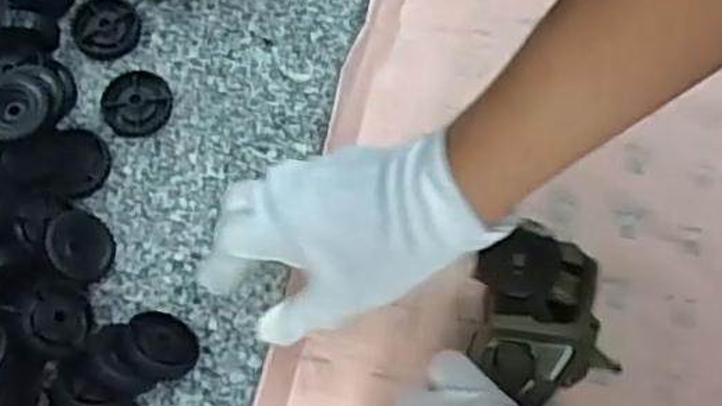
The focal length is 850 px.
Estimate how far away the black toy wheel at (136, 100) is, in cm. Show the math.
Endpoints: (100, 104), (173, 104)
Actual size ≈ 4.8 cm
Size in pixels = 173 - 100 = 73 px
Depth = focal length · actual size / size in pixels = 850 · 4.8 / 73 = 55.9 cm
